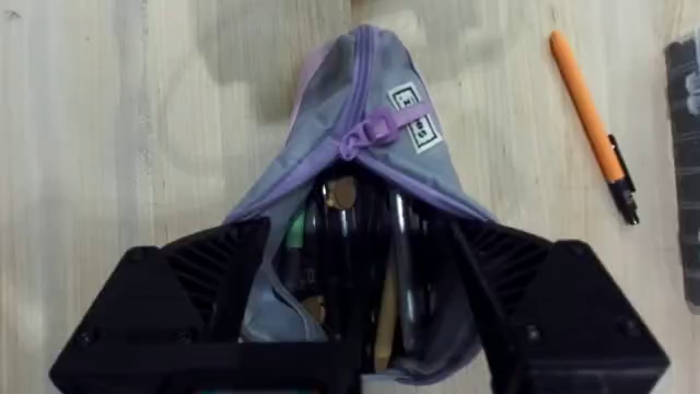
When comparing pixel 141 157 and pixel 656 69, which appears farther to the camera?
pixel 656 69

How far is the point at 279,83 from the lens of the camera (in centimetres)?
27.3

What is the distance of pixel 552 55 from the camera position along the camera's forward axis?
286mm

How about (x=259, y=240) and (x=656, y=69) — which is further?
(x=656, y=69)

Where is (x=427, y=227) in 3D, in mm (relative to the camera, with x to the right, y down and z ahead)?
(40, 20, 224)

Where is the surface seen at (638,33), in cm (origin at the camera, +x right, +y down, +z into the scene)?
(20.7, -11.6, 29.2)

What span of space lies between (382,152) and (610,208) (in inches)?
7.35

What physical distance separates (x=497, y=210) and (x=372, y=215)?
0.10 m

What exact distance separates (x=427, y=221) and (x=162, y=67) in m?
0.20

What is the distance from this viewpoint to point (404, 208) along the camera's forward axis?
0.22m

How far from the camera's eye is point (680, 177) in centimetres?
28.4

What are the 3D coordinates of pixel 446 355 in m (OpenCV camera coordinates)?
(0.048, 0.085, 0.207)

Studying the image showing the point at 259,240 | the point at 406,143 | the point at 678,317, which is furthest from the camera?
the point at 678,317

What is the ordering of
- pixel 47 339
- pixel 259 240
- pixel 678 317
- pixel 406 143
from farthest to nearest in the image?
1. pixel 678 317
2. pixel 47 339
3. pixel 406 143
4. pixel 259 240

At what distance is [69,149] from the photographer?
0.859 ft

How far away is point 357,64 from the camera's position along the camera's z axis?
0.21 meters

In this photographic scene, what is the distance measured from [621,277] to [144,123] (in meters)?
0.34

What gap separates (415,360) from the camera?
222 mm

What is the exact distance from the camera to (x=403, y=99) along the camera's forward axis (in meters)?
0.22

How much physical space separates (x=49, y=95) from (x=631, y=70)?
0.40 m

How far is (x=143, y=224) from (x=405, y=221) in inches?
6.75

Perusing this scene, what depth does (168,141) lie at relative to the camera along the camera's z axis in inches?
10.48
